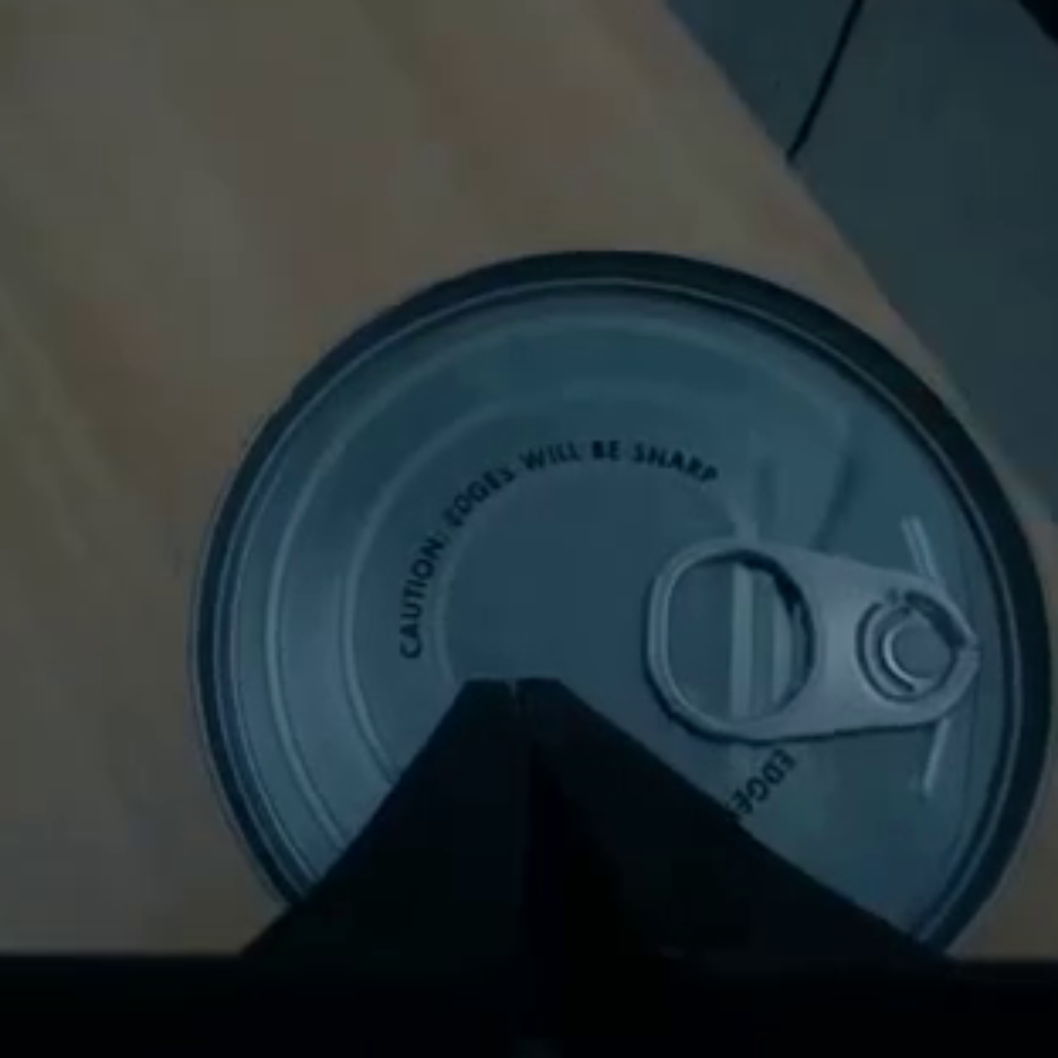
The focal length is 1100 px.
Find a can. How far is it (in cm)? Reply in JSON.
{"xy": [608, 483], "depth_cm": 11.6}
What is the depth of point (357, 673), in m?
0.113
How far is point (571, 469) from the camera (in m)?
0.116
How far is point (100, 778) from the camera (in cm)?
13.8
